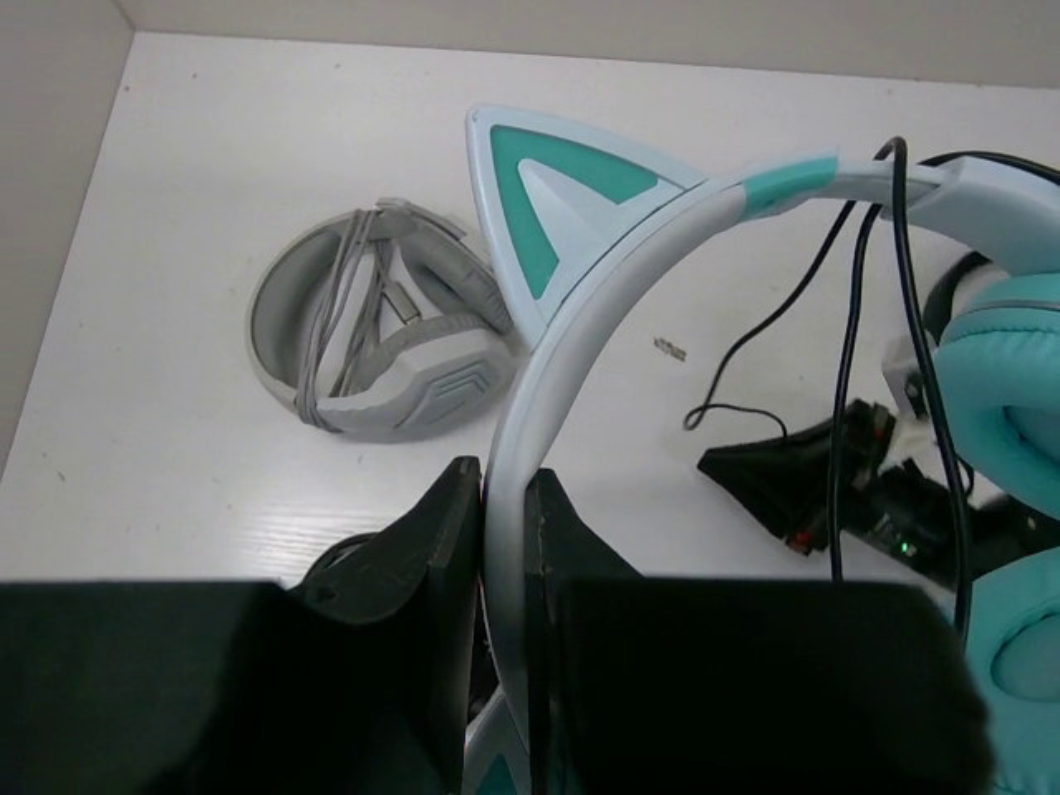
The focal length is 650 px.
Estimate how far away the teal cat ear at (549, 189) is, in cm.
13.7
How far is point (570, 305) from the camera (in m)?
0.13
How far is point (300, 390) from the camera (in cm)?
47.0
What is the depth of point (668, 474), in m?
0.53
